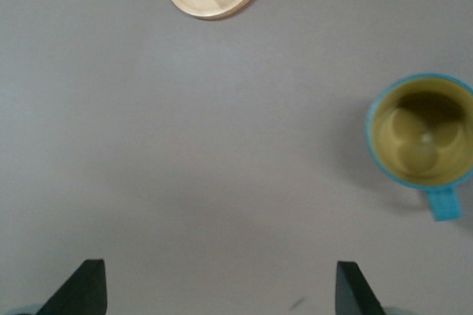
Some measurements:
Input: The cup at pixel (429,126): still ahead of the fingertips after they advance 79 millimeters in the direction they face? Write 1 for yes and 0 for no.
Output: 1
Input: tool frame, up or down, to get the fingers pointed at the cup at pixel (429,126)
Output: Up.
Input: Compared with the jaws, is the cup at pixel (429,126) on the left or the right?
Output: Right.
